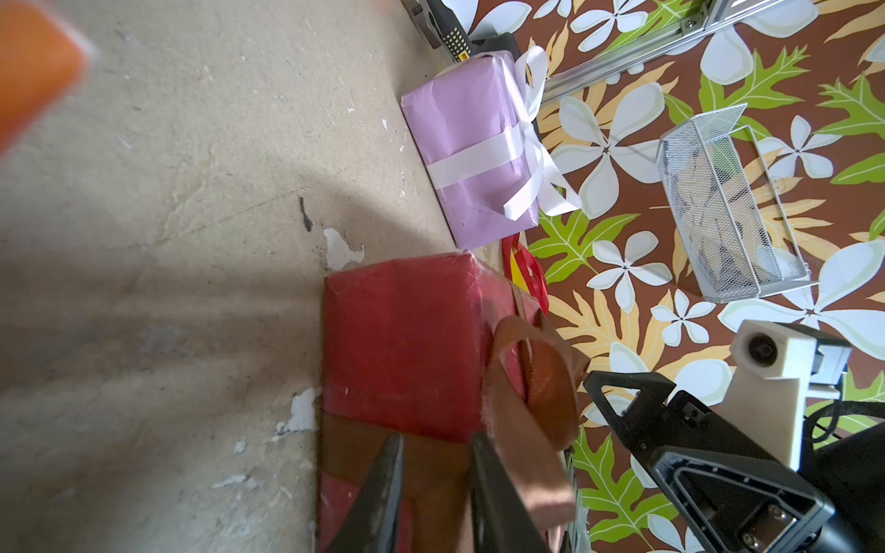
Question: What left-right shift would put the TCP in line with the white bow? Reply in plain English.
Answer: From here, 0.062 meters right.

Question: Up or down in the image to point at the white bow? Reply in plain English.
Answer: Up, toward the white bow.

